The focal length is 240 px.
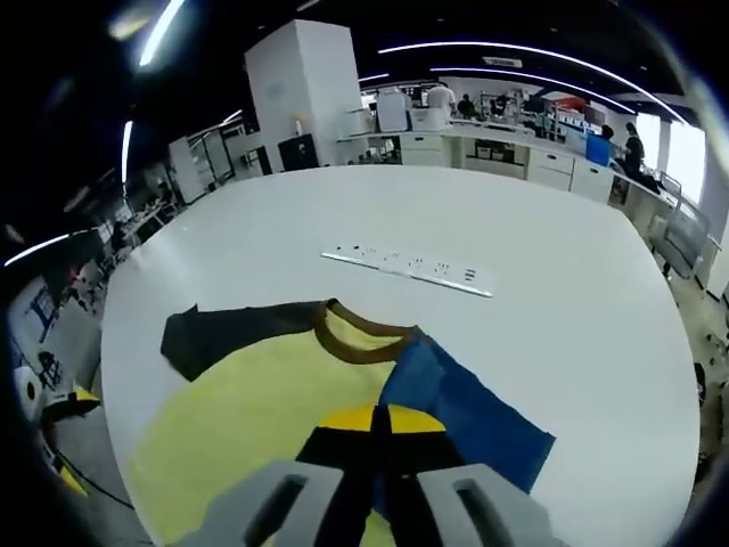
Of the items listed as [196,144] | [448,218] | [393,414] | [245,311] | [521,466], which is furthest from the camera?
[196,144]

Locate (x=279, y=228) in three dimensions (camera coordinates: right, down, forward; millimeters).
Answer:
(-245, -164, 565)

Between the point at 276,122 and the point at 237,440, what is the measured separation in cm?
312.0

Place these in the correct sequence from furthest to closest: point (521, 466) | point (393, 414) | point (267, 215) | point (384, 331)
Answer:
point (267, 215) → point (384, 331) → point (521, 466) → point (393, 414)

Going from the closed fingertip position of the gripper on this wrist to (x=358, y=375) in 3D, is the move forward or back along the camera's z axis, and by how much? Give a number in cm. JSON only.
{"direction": "forward", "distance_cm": 11.2}

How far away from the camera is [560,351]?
0.713ft

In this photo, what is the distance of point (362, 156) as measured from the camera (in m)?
2.580

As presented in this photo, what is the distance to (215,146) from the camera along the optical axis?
13.874 ft

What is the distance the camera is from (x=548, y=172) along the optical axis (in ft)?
4.678

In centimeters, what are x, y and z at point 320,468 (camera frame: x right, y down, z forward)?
(-1.7, 5.3, 5.7)

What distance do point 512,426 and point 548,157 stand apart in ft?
7.009

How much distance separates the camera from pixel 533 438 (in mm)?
156

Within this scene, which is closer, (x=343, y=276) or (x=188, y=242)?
(x=343, y=276)

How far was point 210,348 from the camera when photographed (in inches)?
11.47

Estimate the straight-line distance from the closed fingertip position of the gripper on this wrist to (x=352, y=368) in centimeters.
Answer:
12.8

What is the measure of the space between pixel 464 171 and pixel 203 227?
102.0cm

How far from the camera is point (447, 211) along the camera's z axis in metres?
0.499

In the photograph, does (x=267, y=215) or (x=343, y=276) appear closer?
(x=343, y=276)

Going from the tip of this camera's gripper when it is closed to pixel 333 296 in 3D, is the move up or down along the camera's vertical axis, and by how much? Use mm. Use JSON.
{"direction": "up", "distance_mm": 49}

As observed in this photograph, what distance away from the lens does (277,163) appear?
2.550 m

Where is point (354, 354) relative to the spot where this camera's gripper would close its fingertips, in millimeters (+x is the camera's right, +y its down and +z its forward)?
(-34, 13, 131)

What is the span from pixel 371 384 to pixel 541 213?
21.53 inches

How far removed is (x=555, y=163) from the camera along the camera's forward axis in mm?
1344

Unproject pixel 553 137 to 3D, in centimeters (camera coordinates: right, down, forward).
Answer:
(367.3, -322.4, 315.8)

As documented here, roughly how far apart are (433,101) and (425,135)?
2280mm

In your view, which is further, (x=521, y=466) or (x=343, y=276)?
(x=343, y=276)

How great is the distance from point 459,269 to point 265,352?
29.7 centimetres
